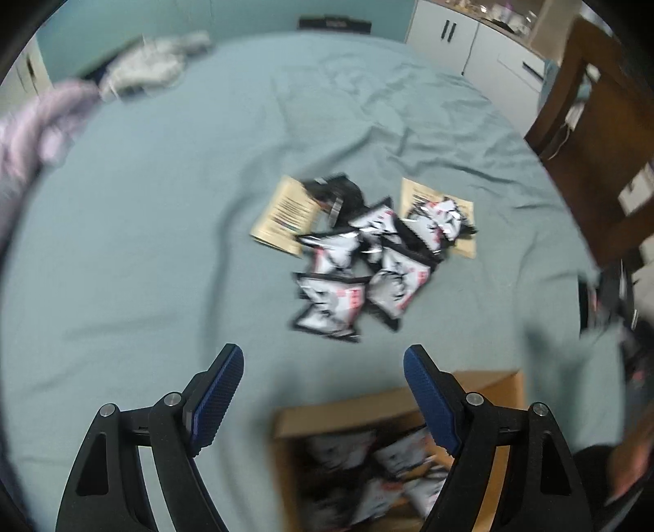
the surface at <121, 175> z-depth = 23.9 cm
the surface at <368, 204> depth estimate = 25.0 cm
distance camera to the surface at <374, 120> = 30.1 cm
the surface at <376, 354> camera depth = 20.4 cm
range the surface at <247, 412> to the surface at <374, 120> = 37.7 cm
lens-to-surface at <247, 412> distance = 17.5 cm
